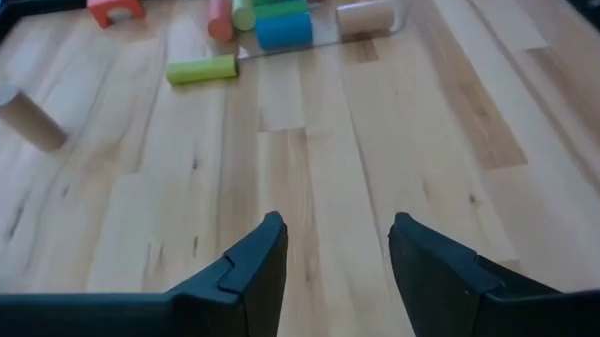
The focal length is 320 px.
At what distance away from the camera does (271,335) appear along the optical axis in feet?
0.264

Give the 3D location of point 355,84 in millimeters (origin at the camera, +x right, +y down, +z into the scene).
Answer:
(57, -86, 332)

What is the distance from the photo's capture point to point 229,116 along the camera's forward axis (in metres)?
0.326

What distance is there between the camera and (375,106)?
0.311 metres

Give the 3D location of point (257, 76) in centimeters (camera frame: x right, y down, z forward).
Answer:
(-4.6, -10.0, 35.7)

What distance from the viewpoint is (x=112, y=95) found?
1.203ft

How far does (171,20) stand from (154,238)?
0.324 meters

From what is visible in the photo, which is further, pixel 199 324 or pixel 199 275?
pixel 199 275

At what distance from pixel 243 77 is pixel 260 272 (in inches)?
12.61

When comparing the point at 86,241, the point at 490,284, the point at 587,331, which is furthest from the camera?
the point at 86,241

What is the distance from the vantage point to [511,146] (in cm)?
26.7

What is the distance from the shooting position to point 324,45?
376 mm

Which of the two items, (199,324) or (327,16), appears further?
(327,16)

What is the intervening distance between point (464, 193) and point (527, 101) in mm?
124

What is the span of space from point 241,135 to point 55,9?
41.5cm

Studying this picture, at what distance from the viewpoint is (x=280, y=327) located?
20.9cm

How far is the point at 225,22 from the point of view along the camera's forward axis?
378mm

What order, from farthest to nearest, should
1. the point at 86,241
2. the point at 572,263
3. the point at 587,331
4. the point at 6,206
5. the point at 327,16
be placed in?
the point at 327,16 > the point at 6,206 > the point at 86,241 > the point at 572,263 > the point at 587,331

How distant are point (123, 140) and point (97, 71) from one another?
135mm

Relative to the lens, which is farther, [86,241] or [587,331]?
[86,241]

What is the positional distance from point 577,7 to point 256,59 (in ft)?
1.215

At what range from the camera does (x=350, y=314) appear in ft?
0.684

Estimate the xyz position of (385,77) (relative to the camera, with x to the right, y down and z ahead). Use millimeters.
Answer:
(88, -94, 333)
